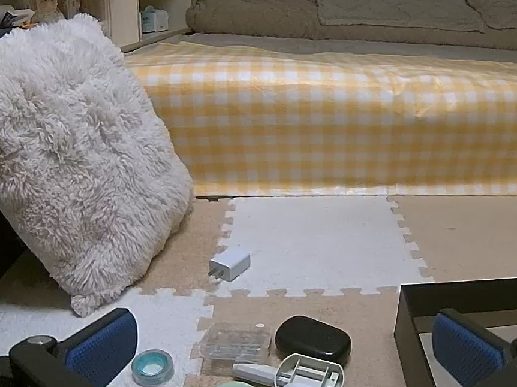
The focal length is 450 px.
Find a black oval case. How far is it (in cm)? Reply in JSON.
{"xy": [313, 338], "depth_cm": 44.2}
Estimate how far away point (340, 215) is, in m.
0.752
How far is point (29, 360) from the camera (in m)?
0.080
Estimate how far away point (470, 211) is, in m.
0.753
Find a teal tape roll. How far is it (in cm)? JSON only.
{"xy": [153, 365], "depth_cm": 43.7}
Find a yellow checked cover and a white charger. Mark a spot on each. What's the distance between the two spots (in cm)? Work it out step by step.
Yellow checked cover: pixel (358, 125), depth ≈ 74.4 cm
White charger: pixel (228, 265), depth ≈ 57.9 cm
Offset in the image plane ≈ 29.3 cm
Depth offset = 74.4 − 57.9 = 16.5 cm
Straight-line distance = √(offset in the image plane² + depth offset²) = √(29.3² + 16.5²) = 33.6 cm
